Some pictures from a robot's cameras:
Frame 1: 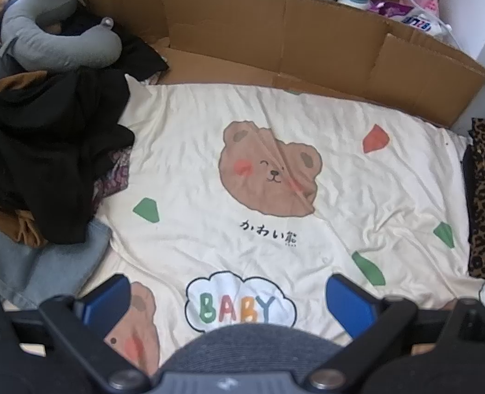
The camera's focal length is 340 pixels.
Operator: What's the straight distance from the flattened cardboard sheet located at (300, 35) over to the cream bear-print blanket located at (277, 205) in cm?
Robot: 37.7
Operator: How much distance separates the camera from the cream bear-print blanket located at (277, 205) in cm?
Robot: 60.5
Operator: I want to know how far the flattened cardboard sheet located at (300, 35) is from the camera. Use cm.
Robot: 67.1
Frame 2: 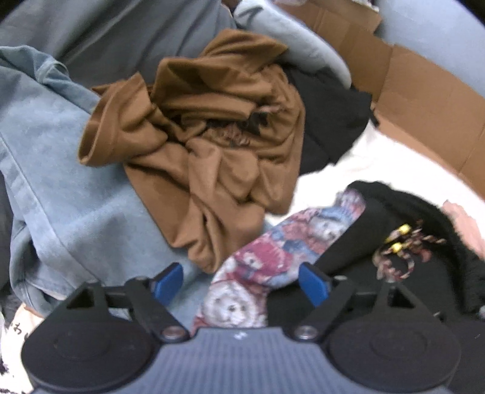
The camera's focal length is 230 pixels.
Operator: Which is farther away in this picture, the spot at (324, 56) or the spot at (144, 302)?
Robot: spot at (324, 56)
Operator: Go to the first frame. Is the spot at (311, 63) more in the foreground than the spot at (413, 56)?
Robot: No.
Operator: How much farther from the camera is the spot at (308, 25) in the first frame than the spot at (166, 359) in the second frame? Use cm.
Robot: 59.6
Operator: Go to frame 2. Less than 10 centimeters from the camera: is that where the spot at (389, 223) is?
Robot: No.
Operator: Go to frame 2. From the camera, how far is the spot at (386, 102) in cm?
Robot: 47.6
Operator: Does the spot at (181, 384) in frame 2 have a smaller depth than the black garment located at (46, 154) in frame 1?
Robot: Yes.
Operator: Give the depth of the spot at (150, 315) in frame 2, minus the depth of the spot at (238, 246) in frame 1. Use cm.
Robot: -50.4
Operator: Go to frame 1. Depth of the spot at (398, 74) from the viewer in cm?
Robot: 63.2
